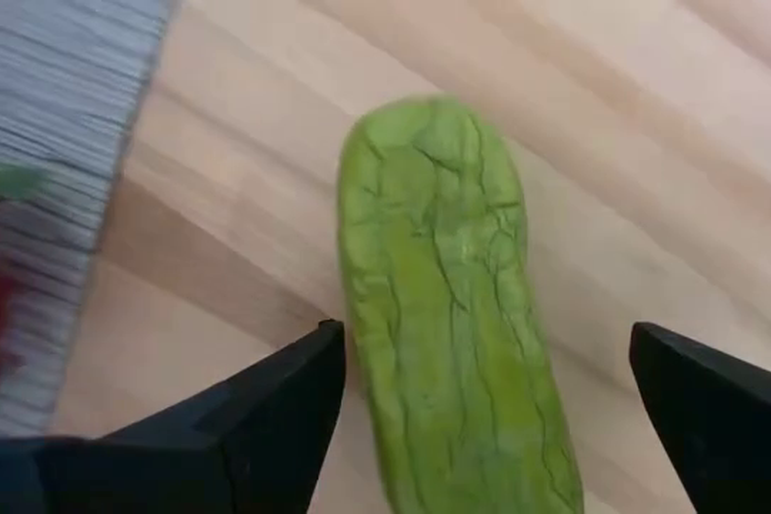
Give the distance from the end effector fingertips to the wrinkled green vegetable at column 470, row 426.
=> 0.022 metres.
